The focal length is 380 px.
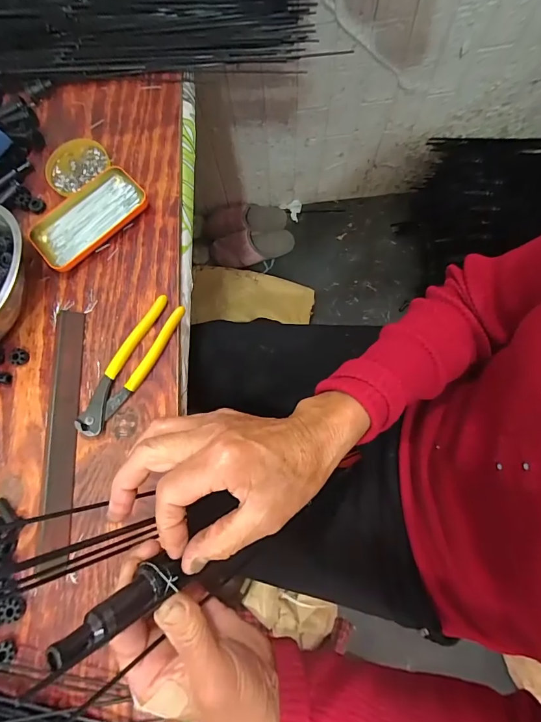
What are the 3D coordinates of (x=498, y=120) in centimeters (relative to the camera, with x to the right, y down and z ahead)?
(63.3, -68.4, 102.6)

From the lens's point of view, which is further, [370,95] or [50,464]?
[370,95]

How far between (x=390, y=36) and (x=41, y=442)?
991 mm

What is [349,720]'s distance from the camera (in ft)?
0.94

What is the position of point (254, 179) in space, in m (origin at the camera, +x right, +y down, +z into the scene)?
(-0.055, -0.579, 1.123)

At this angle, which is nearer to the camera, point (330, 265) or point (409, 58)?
point (409, 58)

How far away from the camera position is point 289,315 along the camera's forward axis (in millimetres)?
1045

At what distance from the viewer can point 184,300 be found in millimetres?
449

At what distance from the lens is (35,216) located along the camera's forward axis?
45.0 centimetres

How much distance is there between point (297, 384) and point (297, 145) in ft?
2.64

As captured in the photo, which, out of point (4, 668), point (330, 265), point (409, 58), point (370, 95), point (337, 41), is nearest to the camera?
point (4, 668)

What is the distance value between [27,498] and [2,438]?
7.2 centimetres

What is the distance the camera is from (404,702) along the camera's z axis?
0.991 feet

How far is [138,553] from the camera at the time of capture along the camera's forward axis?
0.829 ft

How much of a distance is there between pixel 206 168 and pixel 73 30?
0.60 metres

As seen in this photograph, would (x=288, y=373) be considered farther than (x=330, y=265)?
No

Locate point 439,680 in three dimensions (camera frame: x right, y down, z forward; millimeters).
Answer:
(130, 246, 335)

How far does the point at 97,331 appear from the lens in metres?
0.42

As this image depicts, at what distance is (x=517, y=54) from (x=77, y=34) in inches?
37.48

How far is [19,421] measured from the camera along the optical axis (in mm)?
404

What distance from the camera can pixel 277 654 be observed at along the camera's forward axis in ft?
0.96

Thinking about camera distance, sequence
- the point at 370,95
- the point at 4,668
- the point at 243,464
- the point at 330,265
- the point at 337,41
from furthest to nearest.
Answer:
the point at 330,265
the point at 370,95
the point at 337,41
the point at 4,668
the point at 243,464

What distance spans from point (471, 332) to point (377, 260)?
38.73 inches
